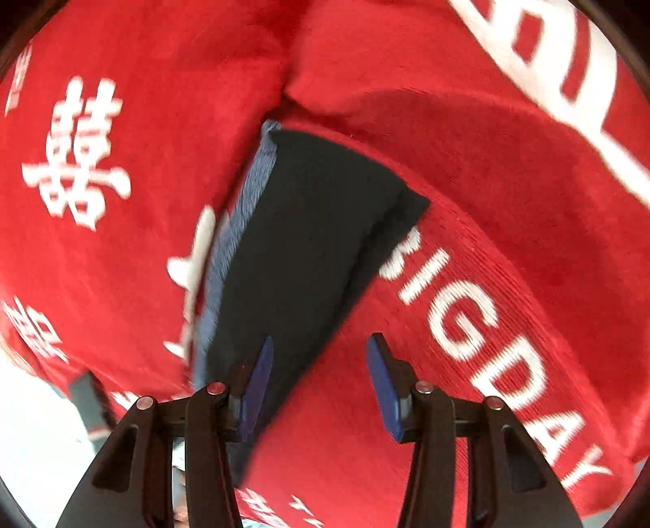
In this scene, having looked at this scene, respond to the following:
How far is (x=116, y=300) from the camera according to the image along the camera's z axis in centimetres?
31.7

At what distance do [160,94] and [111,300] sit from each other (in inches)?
12.79

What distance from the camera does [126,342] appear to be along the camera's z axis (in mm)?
387

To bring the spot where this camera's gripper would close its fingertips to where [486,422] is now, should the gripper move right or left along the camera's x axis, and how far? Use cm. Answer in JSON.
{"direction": "right", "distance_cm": 5.1}

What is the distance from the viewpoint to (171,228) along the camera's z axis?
0.285 meters

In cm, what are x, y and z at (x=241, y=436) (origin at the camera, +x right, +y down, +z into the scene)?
(-2.4, 5.0, 6.4)

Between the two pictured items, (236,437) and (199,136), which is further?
(199,136)

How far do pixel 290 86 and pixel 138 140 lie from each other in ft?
0.618

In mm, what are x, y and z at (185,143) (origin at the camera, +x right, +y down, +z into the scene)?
(-156, -154, 233)

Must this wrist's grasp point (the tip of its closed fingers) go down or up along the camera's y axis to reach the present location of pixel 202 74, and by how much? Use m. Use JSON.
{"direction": "up", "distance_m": 0.261}

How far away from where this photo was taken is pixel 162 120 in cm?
20.6

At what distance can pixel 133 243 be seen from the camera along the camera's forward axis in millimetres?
275

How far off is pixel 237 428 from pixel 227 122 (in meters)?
0.291

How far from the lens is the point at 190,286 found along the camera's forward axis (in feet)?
1.135

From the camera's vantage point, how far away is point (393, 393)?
75 millimetres

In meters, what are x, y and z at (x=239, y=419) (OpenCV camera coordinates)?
(-0.025, 0.045, 0.067)

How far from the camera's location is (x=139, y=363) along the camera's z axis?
447 millimetres

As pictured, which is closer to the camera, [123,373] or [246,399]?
[246,399]

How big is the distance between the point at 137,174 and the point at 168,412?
11.48 inches

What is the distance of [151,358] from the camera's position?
0.443 metres

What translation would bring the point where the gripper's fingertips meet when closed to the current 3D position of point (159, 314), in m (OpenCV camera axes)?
(-0.274, 0.028, 0.234)

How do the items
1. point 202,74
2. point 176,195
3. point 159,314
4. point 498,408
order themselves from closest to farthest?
point 498,408, point 202,74, point 176,195, point 159,314

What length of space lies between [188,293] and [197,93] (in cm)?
28.6

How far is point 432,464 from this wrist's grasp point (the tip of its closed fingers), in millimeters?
89

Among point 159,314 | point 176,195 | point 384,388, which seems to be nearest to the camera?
point 384,388

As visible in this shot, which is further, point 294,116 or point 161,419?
point 294,116

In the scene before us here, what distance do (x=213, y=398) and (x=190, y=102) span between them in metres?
0.294
